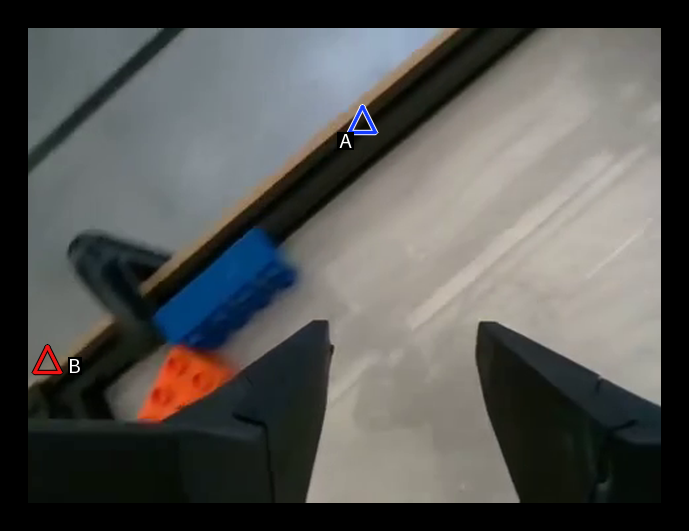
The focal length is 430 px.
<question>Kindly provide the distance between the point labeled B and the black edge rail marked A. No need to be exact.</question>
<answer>141 centimeters.</answer>
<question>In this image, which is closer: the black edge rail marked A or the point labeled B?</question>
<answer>The black edge rail marked A.</answer>
